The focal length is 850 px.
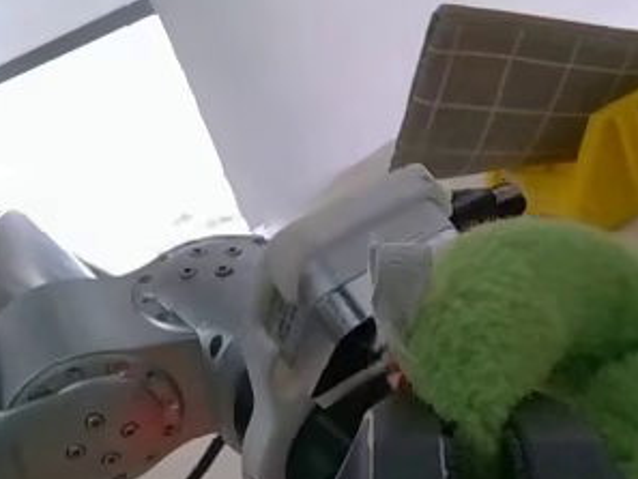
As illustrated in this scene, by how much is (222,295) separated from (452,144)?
0.311 meters

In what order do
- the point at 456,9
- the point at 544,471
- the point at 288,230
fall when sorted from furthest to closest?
the point at 456,9, the point at 288,230, the point at 544,471

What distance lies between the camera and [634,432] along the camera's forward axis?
9.7 cm

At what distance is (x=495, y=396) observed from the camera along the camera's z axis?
8.2 cm

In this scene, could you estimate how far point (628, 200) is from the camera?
0.537 meters

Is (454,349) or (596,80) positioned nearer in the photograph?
(454,349)

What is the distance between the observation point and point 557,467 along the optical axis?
7.1 cm

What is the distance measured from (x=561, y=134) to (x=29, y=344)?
0.404 metres

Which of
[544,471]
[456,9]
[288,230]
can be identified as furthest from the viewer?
[456,9]

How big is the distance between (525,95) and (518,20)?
0.169 ft

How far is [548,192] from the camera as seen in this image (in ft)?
1.817

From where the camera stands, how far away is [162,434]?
0.268 metres

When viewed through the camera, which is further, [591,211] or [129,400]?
[591,211]

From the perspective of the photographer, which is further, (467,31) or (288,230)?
(467,31)

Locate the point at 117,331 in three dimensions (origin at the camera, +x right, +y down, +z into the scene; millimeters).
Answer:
(-60, 28, 259)

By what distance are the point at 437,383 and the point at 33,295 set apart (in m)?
0.211

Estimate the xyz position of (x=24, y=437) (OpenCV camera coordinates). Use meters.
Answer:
(-0.087, 0.059, 0.256)

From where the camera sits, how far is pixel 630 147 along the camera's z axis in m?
0.526

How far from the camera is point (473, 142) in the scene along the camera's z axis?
21.51 inches

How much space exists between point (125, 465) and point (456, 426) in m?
0.209

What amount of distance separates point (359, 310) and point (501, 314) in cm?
12.2

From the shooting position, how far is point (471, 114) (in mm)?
530

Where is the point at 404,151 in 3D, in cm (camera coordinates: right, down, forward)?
(5.5, -5.5, 54.1)
